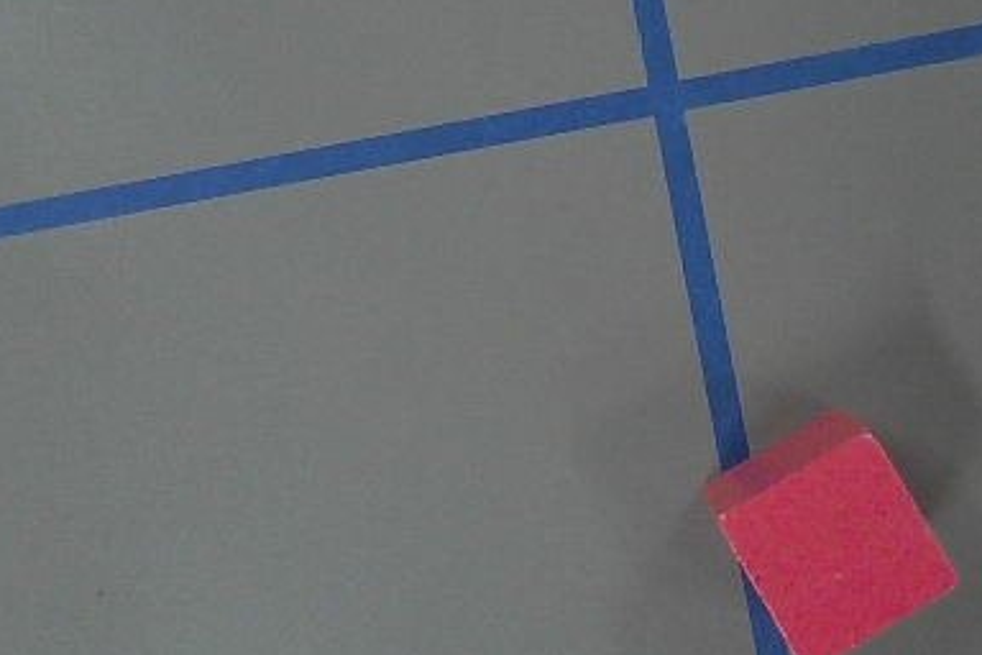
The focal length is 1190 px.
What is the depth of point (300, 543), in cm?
38.4
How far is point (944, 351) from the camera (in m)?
0.385
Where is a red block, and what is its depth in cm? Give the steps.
Location: (832, 541)
Edges: (777, 447), (883, 628)
Size in the image = sqrt((883 - 777)^2 + (628 - 447)^2) = 210 px
Physical size ≈ 5.9 cm
Distance from the camera = focal length * physical size / size in the image = 1190 * 5.9 / 210 = 33.4 cm
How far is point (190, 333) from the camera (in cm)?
38.7
